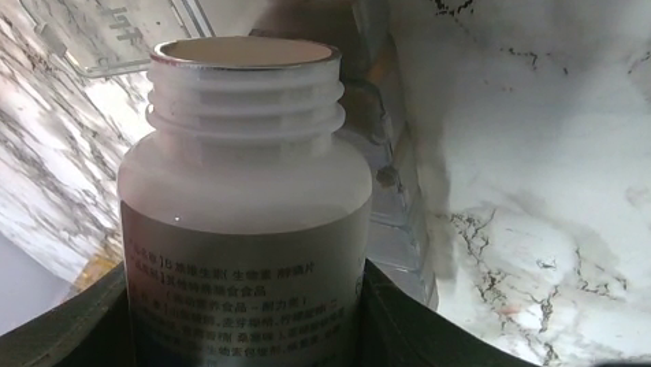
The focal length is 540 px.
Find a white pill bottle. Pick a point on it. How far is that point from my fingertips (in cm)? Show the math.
Where the fingertips would meet: at (251, 255), depth ~ 14.9 cm
White pill bottle: at (248, 201), depth ~ 8.7 cm
Ahead = object depth - fingertip depth = 8.7 - 14.9 = -6.2 cm
Right of the fingertips ~ 0.2 cm
Down from the fingertips ~ -1.6 cm
Distance = sqrt(ahead**2 + right**2 + down**2) = sqrt((-6.2)**2 + 0.2**2 + (-1.6)**2) = 6.4 cm
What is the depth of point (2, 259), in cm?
76.0
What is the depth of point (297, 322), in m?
0.096
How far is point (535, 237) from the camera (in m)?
0.167
